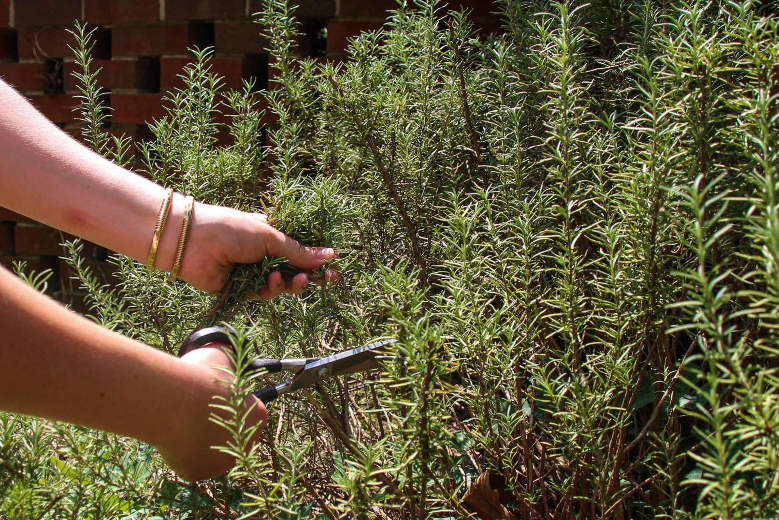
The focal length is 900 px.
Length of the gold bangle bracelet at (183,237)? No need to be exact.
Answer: 7 centimeters
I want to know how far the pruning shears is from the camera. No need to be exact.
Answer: 68 centimeters
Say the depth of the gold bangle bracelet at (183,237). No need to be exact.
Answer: 75 centimeters
